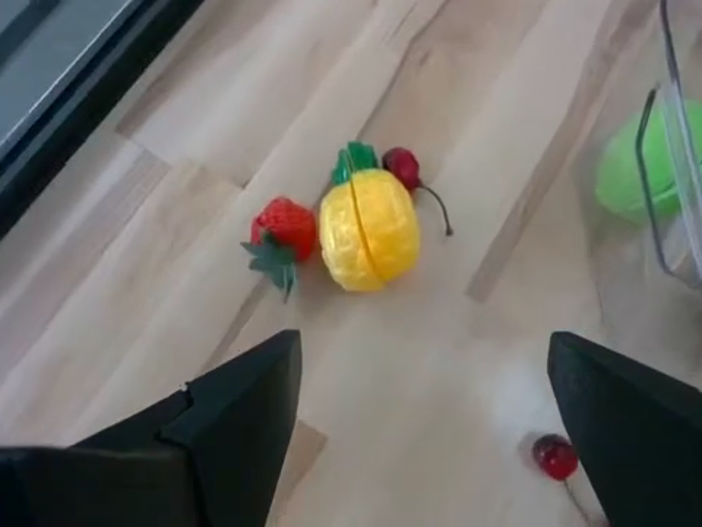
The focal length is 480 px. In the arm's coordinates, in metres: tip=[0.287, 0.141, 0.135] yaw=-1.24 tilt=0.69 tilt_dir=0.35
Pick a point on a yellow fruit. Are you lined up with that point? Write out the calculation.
Yellow fruit: pixel (369, 236)
Going straight down, the gripper lands at: (411, 396)
Error right in the picture ~ -0.018 m
Error up in the picture ~ 0.064 m
Picture right, in the arm's axes = (cos(yaw), sin(yaw)) = (cos(-1.24), sin(-1.24)) = (0.325, -0.946)
Picture up, in the arm's axes = (-sin(yaw), cos(yaw)) = (0.946, 0.325)
Move = error right * picture right + error up * picture up = -0.018 * (0.325, -0.946) + 0.064 * (0.946, 0.325) = (0.055, 0.038) m
Target = tip + move = (0.287, 0.141) + (0.055, 0.038) = (0.342, 0.179) m
Length of the move = sqrt(0.055**2 + 0.038**2) = 0.067 m
Lined up (within 0.02 m)? 0.067 >= 0.02, so no
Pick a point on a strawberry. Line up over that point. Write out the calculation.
Strawberry: pixel (281, 230)
Going straight down, the gripper lands at: (411, 396)
Error right in the picture ~ -0.060 m
Error up in the picture ~ 0.075 m
Picture right, in the arm's axes = (cos(yaw), sin(yaw)) = (cos(-1.24), sin(-1.24)) = (0.325, -0.946)
Picture up, in the arm's axes = (-sin(yaw), cos(yaw)) = (0.946, 0.325)
Move = error right * picture right + error up * picture up = -0.060 * (0.325, -0.946) + 0.075 * (0.946, 0.325) = (0.051, 0.081) m
Target = tip + move = (0.287, 0.141) + (0.051, 0.081) = (0.338, 0.222) m
Length of the move = sqrt(0.051**2 + 0.081**2) = 0.096 m
Lined up before the move (within 0.02 m)? 0.096 >= 0.02, so no
